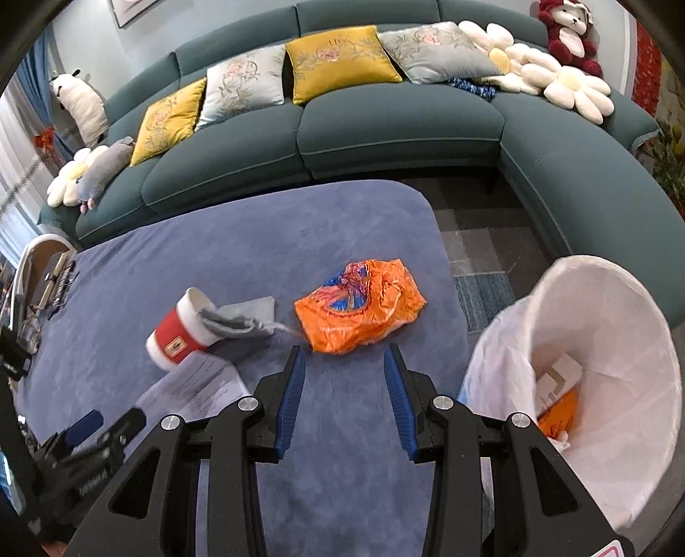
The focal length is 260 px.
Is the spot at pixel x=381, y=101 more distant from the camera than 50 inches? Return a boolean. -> false
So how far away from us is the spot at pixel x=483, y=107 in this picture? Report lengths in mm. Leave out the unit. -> 668
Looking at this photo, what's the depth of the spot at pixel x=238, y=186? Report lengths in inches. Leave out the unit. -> 33.8
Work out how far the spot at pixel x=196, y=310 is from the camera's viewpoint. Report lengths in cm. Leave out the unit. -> 24.6
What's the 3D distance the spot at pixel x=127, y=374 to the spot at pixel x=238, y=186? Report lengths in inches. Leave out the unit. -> 29.9
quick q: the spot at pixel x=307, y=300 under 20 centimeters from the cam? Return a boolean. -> false
